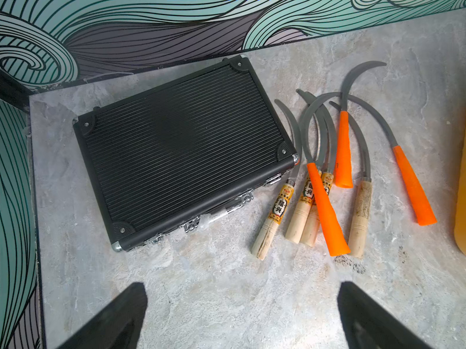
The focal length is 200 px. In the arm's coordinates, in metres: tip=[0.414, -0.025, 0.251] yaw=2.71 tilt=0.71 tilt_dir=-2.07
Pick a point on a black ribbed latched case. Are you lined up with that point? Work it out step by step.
Black ribbed latched case: at (189, 143)
Going straight down, the gripper lands at: (233, 246)
Offset right in the image ≈ -0.068 m
Offset up in the image ≈ 0.146 m
Image right, in the arm's axes = (cos(yaw), sin(yaw)) = (cos(2.71), sin(2.71)) = (-0.908, 0.418)
Image up, in the arm's axes = (-sin(yaw), cos(yaw)) = (-0.418, -0.908)
Move = offset right * image right + offset up * image up = -0.068 * (-0.908, 0.418) + 0.146 * (-0.418, -0.908) = (0.001, -0.161) m
Goal = tip + move = (0.414, -0.025) + (0.001, -0.161) = (0.415, -0.186) m
Distance to move = sqrt(0.001^2 + (-0.161)^2) = 0.161 m
Lined up (within 0.02 m)? 0.161 >= 0.02, so no
